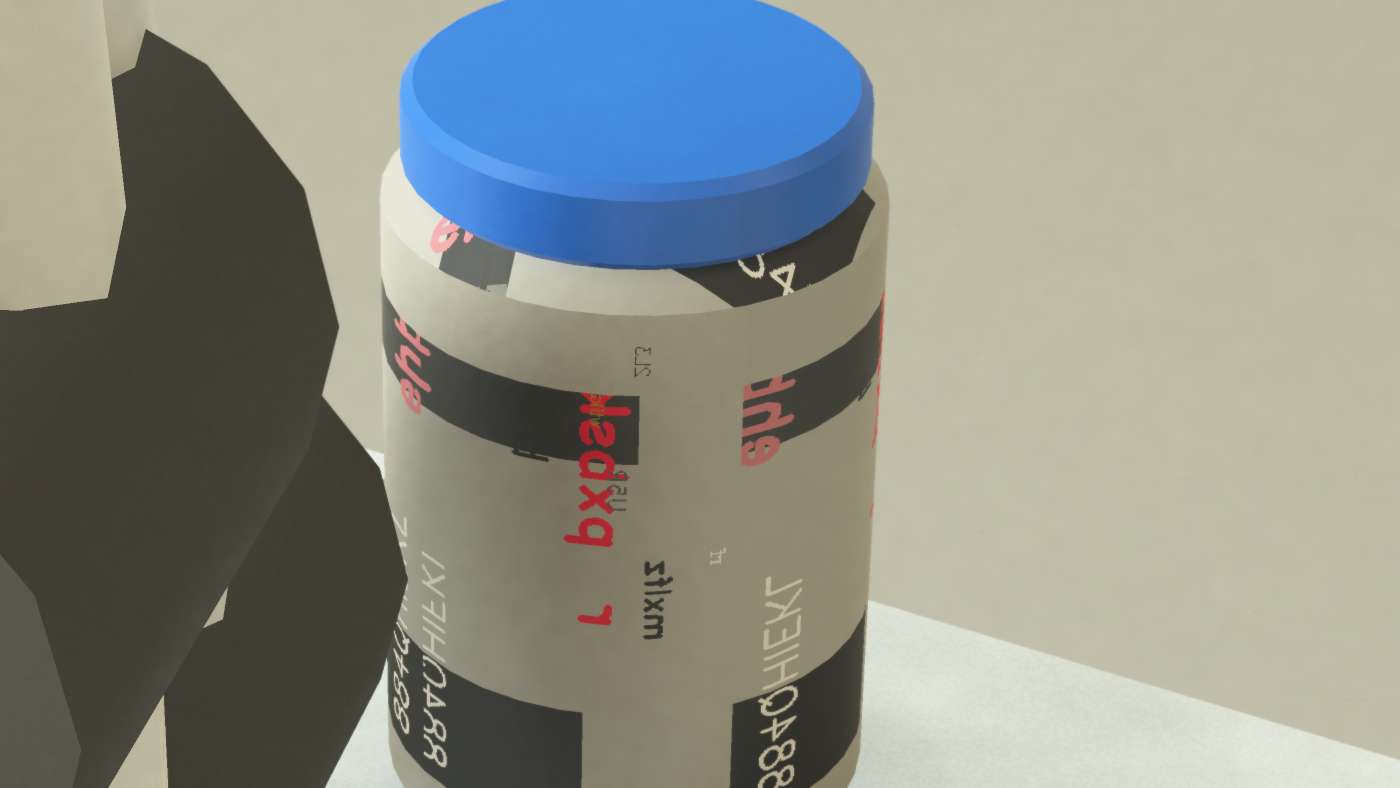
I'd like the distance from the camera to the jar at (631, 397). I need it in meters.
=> 0.652 meters
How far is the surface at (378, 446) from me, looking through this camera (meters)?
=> 2.464 meters
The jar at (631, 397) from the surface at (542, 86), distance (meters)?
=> 0.053 meters
